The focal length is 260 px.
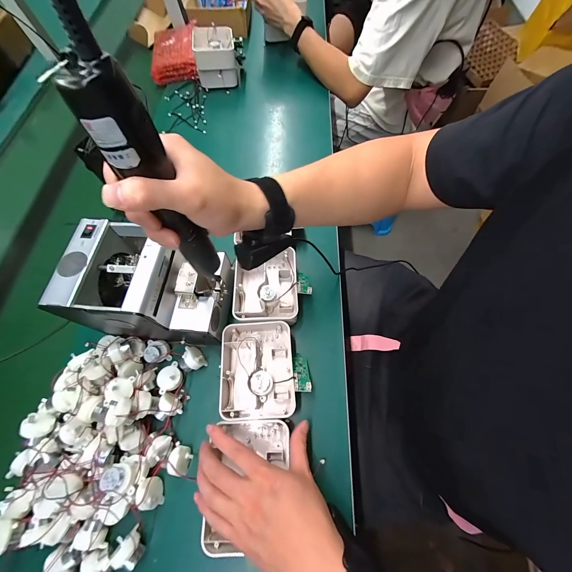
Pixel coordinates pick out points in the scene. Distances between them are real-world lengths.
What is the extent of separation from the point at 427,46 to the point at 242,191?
719 mm

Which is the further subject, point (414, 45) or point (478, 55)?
point (478, 55)

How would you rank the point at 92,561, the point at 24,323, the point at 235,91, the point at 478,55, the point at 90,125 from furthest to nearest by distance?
the point at 478,55, the point at 235,91, the point at 24,323, the point at 92,561, the point at 90,125

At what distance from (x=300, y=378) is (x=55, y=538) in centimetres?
32.8

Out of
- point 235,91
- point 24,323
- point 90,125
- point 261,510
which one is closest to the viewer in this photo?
point 90,125

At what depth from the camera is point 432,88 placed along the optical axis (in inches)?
29.93

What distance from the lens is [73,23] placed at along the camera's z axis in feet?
0.41

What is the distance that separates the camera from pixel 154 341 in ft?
1.30

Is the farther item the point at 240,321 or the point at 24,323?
the point at 24,323

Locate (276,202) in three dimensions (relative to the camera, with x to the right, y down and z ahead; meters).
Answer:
(-0.009, -0.081, 0.255)

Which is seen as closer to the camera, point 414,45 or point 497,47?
point 414,45

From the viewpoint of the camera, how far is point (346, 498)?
303 millimetres

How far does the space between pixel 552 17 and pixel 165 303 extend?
6.587 ft

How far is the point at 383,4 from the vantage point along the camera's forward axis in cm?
53.3

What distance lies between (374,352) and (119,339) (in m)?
0.43

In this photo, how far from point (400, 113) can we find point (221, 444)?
101.0 cm

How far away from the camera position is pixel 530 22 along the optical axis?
1.20 metres

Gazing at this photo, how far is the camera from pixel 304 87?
0.70 m

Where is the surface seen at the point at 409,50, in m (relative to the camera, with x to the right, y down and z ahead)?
(0.279, -0.532, 0.589)

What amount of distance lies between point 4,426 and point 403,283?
2.533 ft

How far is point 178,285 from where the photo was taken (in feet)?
1.13

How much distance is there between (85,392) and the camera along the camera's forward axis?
1.109 ft

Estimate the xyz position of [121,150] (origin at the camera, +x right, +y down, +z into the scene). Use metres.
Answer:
(-0.106, -0.088, 0.168)
